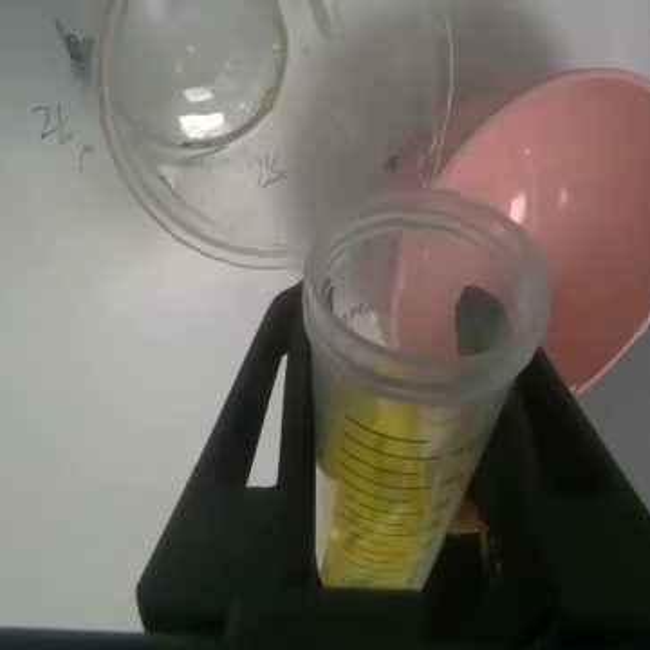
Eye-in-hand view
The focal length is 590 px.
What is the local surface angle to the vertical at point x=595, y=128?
27°
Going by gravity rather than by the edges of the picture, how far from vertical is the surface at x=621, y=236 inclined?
29°
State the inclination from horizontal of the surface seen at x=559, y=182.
26°
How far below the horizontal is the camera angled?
53°
